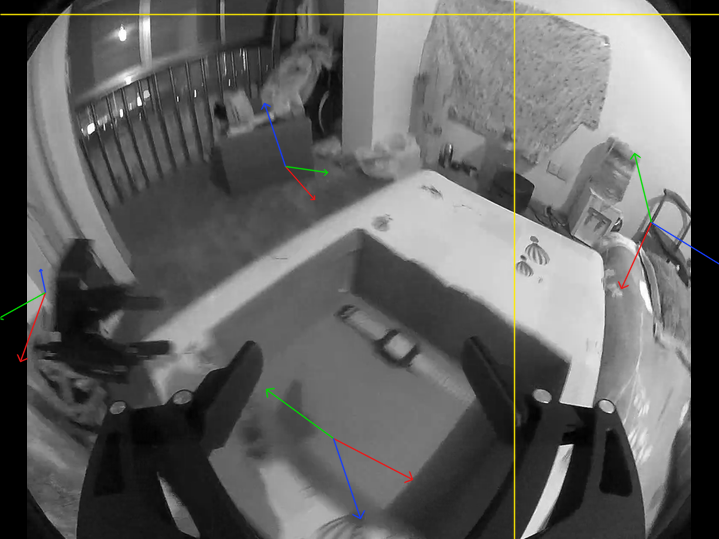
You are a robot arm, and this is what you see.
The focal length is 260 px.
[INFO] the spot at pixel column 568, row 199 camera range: 1.43 m.
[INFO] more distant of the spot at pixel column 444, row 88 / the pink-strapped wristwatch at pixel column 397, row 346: The spot at pixel column 444, row 88.
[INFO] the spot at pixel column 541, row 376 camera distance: 0.24 m.
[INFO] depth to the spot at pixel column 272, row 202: 1.43 m.
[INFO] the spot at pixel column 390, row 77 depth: 1.41 m.
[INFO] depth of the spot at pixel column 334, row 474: 0.23 m.
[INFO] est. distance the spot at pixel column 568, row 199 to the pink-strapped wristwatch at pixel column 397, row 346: 1.94 m.
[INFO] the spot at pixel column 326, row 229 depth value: 0.52 m.
